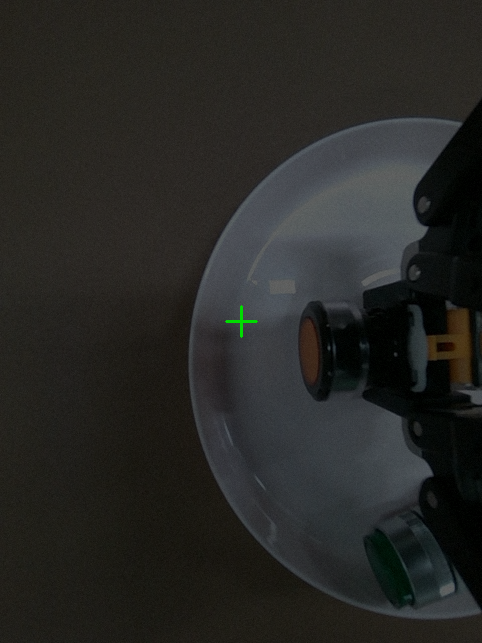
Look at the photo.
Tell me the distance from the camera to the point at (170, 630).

Depth: 5.5in.

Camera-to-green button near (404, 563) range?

4.8in from the camera.

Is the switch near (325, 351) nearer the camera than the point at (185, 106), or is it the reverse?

That would be the switch near (325, 351).

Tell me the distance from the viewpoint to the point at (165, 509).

Approximately 5.6in.

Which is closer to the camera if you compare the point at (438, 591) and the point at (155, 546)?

Closer: the point at (438, 591)

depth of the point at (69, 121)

5.9in or so.

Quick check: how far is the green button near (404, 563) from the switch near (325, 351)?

Somewhere around 2.8in.

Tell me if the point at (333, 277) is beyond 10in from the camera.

no

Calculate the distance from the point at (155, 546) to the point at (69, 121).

That's roughly 6.5in.

